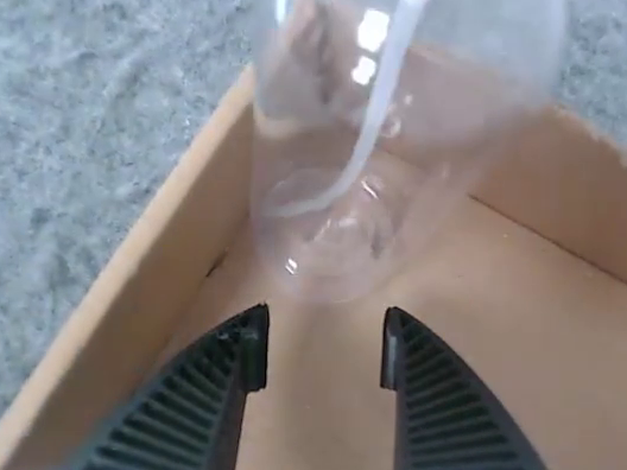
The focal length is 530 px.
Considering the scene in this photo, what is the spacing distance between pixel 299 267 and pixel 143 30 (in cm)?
9.8

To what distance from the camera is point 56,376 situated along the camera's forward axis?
0.317 feet

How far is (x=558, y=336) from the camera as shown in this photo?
6.18 inches

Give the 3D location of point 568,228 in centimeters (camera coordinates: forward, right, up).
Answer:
(15.7, 7.5, 0.2)

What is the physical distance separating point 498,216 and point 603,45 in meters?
0.084

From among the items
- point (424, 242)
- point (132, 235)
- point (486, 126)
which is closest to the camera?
point (132, 235)

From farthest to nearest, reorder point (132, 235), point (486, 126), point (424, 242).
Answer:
point (424, 242)
point (486, 126)
point (132, 235)

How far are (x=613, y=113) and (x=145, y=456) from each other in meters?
0.183

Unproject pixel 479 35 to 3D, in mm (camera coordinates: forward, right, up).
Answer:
(187, 58, 70)

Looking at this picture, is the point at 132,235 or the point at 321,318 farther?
the point at 321,318

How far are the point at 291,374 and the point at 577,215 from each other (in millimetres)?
91

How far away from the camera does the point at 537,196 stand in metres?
0.151

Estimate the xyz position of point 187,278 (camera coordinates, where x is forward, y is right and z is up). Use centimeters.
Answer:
(13.7, -3.2, -1.1)

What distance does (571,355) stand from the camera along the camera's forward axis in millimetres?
156

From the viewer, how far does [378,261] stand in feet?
0.523

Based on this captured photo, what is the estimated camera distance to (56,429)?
105mm

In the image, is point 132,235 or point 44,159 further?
point 44,159

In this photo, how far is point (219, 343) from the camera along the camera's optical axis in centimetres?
11.3

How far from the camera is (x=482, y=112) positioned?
13.3 cm

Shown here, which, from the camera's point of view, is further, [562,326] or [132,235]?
[562,326]

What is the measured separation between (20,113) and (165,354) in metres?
0.090

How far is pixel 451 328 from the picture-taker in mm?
156

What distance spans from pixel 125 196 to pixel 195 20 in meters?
0.067
